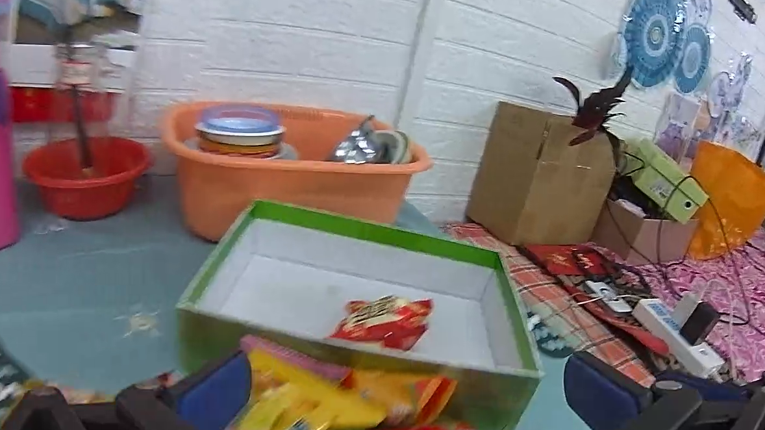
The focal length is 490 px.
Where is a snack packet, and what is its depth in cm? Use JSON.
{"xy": [383, 320], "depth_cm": 40.9}
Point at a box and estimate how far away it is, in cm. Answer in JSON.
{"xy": [370, 230], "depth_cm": 51.4}
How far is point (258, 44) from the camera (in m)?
0.646
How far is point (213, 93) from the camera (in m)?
0.648
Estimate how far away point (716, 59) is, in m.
1.216
